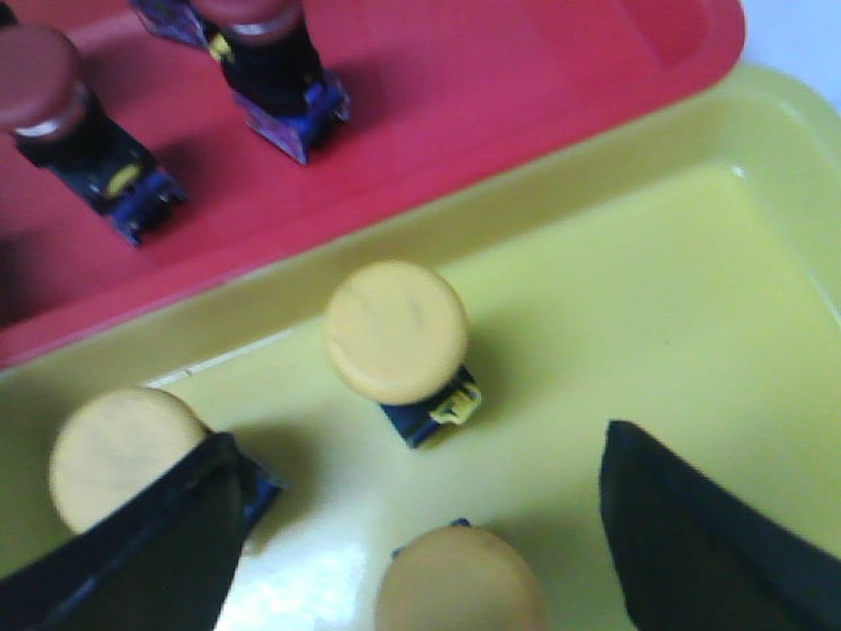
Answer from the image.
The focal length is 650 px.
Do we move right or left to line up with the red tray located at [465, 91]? right
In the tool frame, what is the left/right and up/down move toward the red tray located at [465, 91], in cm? 1.7 cm to the right / 5.7 cm up
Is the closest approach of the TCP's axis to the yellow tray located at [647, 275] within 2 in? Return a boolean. false
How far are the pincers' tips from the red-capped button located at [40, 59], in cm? approx. 17.7 cm
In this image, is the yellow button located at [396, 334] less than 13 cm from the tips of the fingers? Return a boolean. true
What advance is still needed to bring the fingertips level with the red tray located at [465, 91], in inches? approx. 7.7 in
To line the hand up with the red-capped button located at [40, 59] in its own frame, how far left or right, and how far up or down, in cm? 11.8 cm to the left / 7.0 cm up
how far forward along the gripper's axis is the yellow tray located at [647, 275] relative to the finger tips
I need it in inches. approx. 5.3 in
